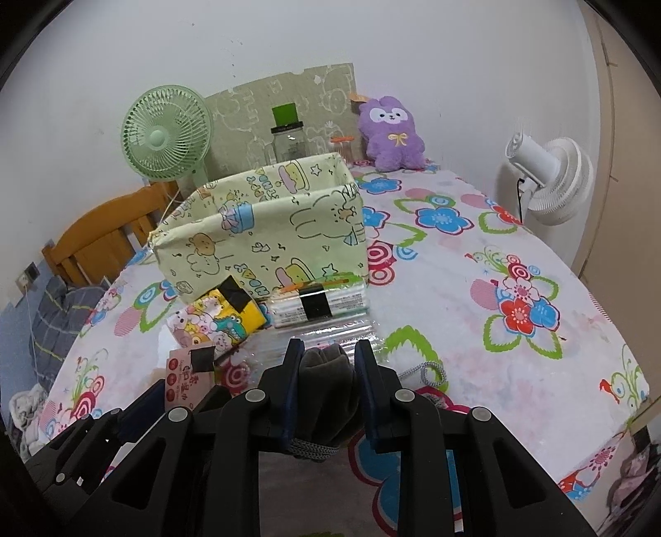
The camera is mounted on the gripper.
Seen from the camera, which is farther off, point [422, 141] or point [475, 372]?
point [422, 141]
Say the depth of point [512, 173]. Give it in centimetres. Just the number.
63.6
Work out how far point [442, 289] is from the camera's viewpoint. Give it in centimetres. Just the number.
21.5
